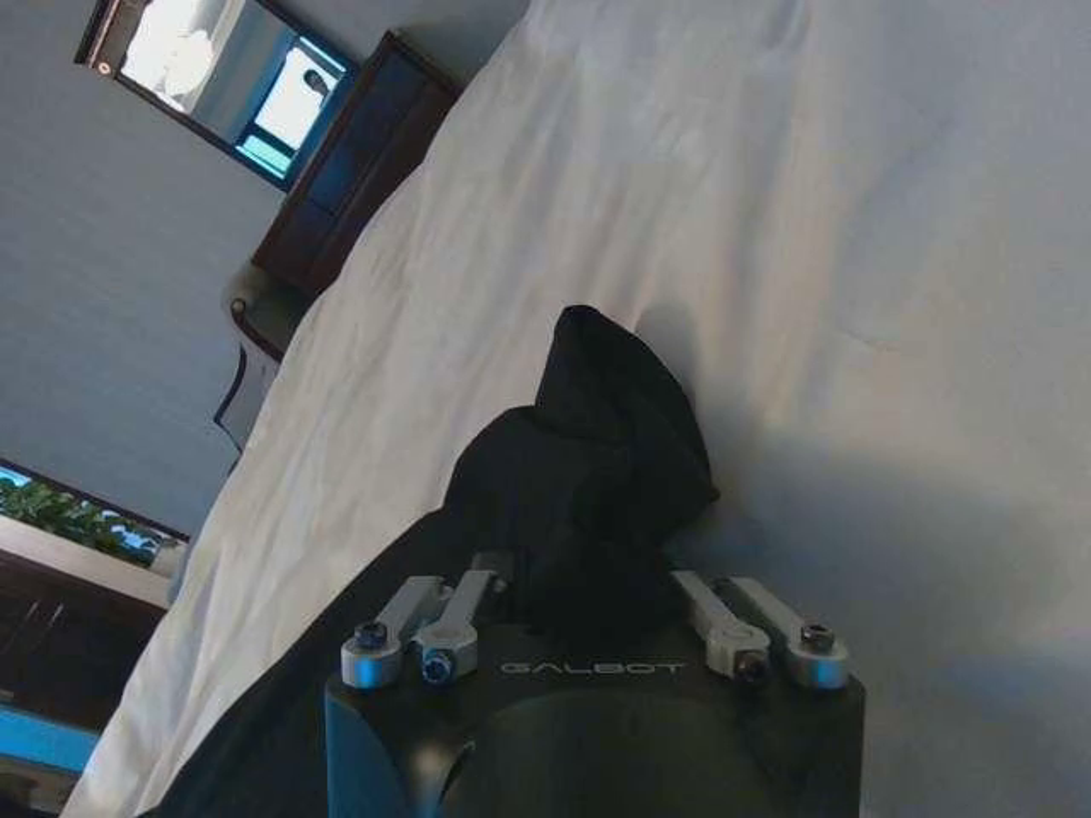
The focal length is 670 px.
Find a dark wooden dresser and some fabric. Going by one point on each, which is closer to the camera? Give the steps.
Dark wooden dresser: at (399, 101), depth ≈ 270.7 cm
Fabric: at (827, 200), depth ≈ 21.2 cm
Comparison: 21.2 < 270.7
Closer to the camera: fabric
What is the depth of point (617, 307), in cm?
30.6
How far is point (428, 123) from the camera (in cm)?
275.9
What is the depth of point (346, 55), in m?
3.021
